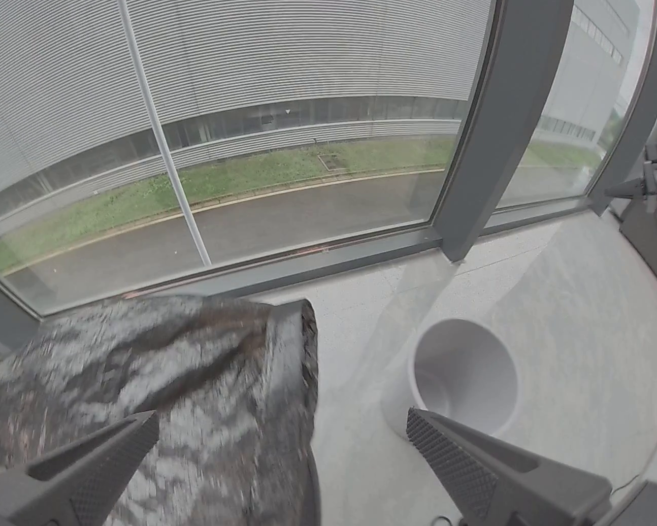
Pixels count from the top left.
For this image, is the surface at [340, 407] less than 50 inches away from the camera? yes
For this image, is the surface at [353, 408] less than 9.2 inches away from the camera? no
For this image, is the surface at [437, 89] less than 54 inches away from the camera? yes
